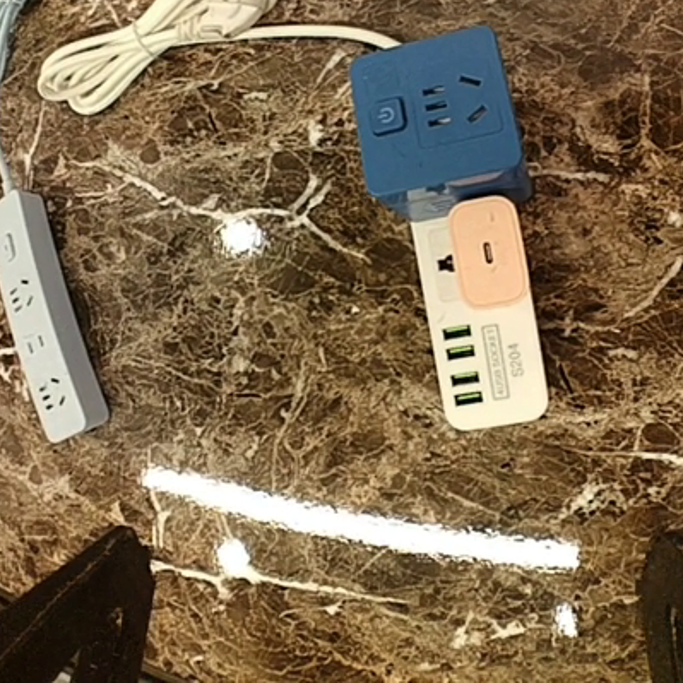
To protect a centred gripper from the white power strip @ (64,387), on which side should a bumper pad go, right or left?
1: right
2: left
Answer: 2
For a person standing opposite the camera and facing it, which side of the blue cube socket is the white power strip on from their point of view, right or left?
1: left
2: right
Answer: 2
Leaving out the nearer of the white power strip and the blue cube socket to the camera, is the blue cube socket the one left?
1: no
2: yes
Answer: 1
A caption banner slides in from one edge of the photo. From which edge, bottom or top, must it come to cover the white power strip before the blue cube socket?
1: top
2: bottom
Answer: 2
